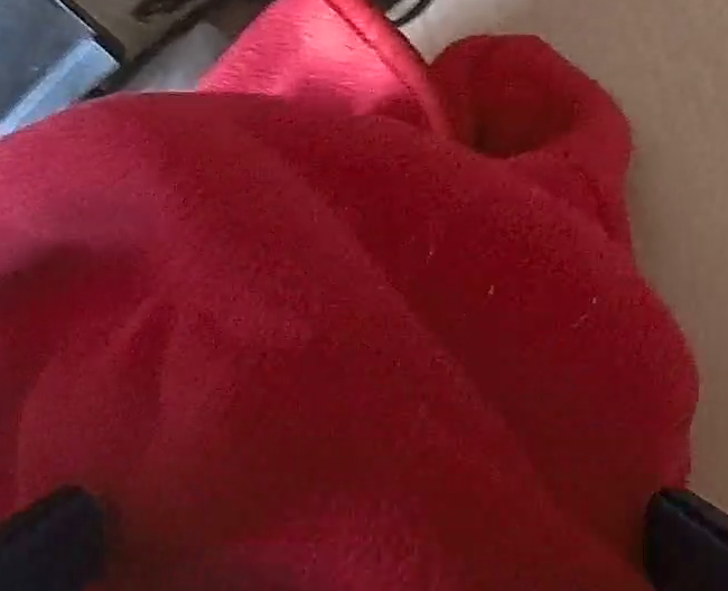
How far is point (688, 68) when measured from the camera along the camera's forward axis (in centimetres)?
23.2

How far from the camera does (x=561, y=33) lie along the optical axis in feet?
0.913

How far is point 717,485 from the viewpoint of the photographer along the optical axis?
16.8 centimetres

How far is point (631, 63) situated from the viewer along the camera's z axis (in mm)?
250

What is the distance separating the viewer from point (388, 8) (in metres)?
0.362
